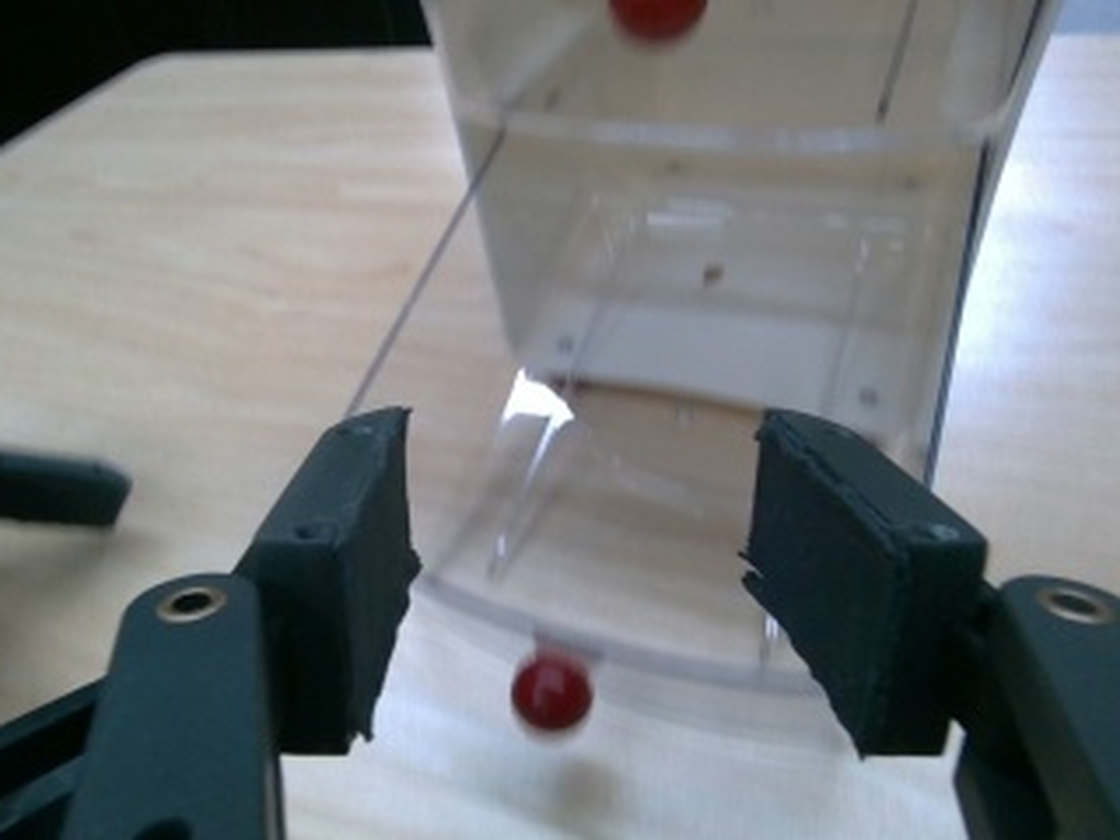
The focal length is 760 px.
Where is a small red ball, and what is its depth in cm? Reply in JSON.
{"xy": [551, 687], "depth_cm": 15.2}
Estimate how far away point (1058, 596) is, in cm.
6.7
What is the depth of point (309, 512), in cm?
7.6
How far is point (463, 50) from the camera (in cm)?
18.5
